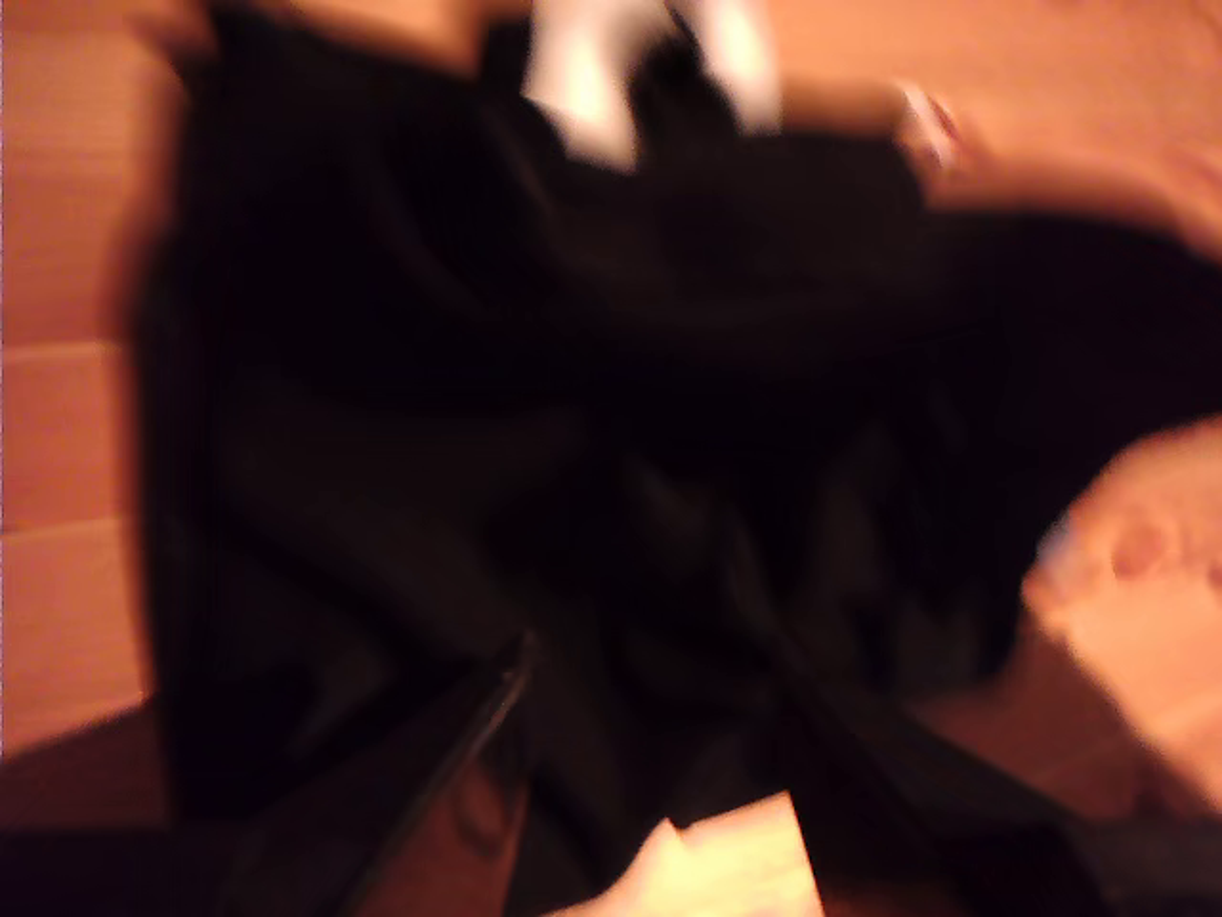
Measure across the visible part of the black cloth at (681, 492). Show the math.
True size ≈ 28.9 cm
Opposite edges: (142, 401), (1032, 552)
Apparent size = √((1032 − 142)² + (552 − 401)²) = 903 px
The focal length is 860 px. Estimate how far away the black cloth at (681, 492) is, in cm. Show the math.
Depth = focal length × true size ÷ apparent size = 860 × 28.9 ÷ 903 = 27.5 cm
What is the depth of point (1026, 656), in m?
0.306
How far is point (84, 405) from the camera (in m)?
0.224
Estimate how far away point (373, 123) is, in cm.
26.8
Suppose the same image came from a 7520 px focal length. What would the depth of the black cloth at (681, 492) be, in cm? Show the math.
Depth = focal length × true size ÷ apparent size = 7520 × 28.9 ÷ 903 = 240.7 cm
